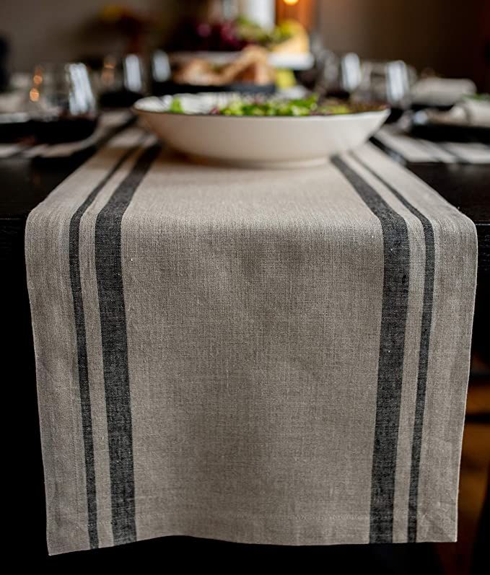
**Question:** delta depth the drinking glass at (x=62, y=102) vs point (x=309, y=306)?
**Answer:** 43.3 cm

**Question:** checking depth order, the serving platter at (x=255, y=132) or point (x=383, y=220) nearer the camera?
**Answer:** point (x=383, y=220)

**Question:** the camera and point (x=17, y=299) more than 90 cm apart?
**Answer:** yes

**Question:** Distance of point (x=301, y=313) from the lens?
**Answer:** 106.3 cm

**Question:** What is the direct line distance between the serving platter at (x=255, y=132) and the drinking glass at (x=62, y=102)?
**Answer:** 37.4 cm

